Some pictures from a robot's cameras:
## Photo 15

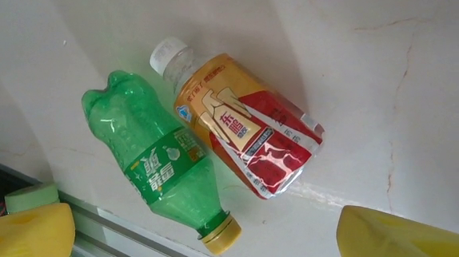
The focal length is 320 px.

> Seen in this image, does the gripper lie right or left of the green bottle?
right
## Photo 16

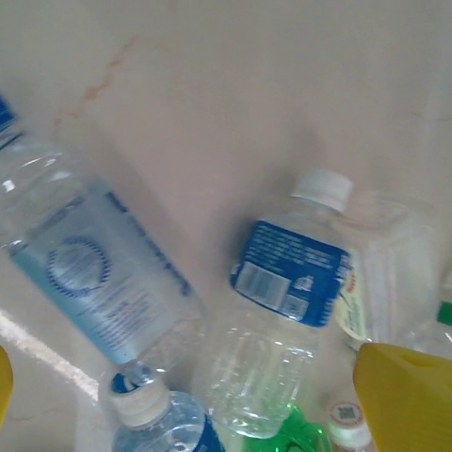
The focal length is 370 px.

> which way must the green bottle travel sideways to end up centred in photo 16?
left
